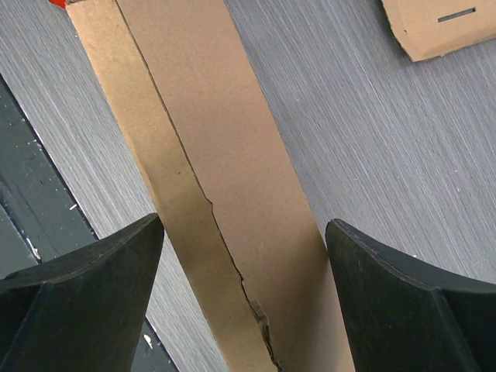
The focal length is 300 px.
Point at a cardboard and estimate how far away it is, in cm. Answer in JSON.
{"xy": [169, 61], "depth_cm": 11.4}
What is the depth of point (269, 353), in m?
0.118
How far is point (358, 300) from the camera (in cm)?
10.5
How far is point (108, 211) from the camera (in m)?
0.309
